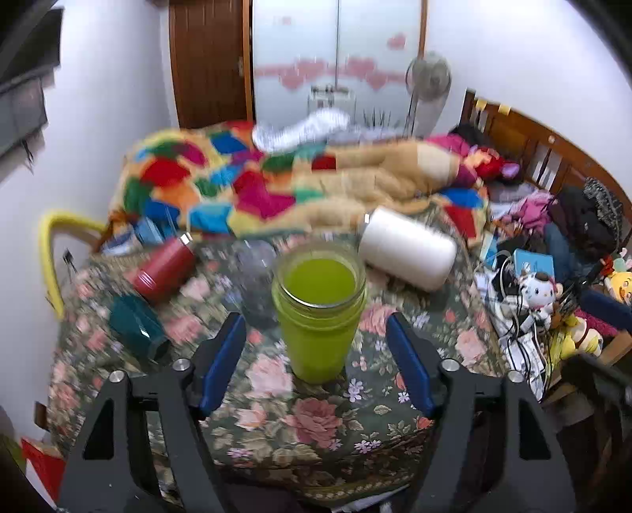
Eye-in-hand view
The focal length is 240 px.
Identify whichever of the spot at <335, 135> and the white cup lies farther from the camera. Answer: the spot at <335, 135>
